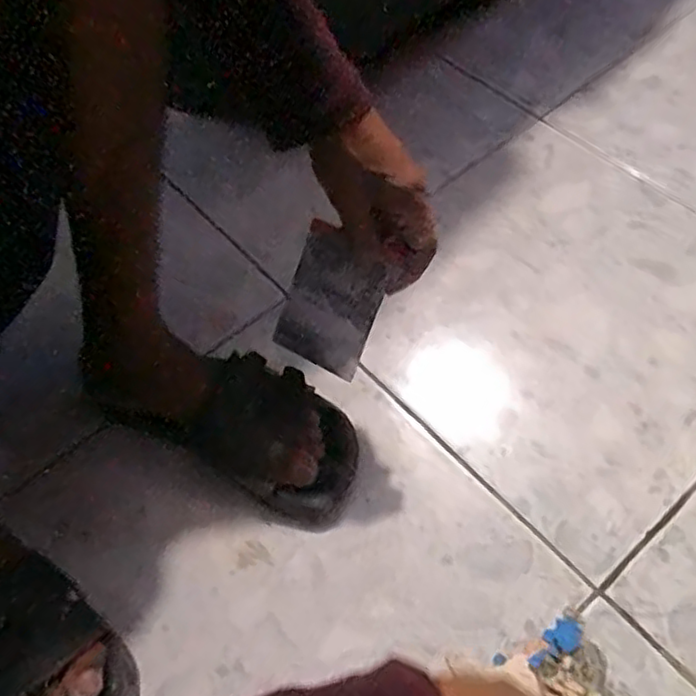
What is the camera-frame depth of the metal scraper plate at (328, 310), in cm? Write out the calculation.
Edges: (341, 230), (294, 353)
Physical span across the line of sight ~ 9.9 cm
Apparent span = sqrt((341 - 294)**2 + (353 - 230)**2) = 132 px
Focal length ~ 660 px
Depth = focal length * physical span / apparent span = 660 * 9.9 / 132 = 49.5 cm
